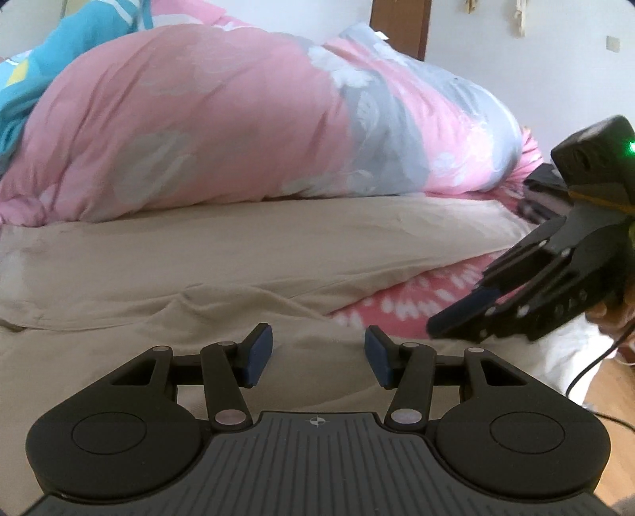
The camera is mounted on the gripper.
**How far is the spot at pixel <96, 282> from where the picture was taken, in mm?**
212 millimetres

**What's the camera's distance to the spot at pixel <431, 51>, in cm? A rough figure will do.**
198 centimetres

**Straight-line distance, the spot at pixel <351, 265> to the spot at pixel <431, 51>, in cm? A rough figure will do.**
262 centimetres

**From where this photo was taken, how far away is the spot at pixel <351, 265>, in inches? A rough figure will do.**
12 inches

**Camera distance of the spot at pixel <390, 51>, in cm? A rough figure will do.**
60 centimetres

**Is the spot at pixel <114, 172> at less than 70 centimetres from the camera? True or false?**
true

